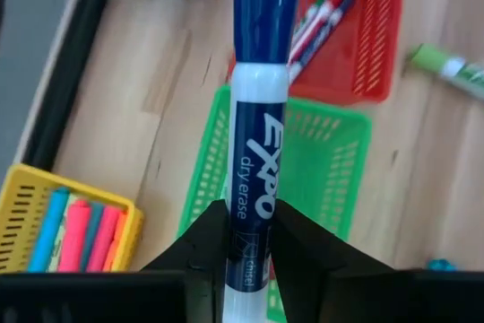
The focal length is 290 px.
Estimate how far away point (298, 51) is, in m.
0.257
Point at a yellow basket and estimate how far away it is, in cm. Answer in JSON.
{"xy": [20, 223], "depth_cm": 25.8}
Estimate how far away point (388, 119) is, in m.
0.254
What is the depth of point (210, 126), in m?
0.215
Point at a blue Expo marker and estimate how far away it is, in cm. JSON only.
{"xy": [254, 135], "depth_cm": 8.1}
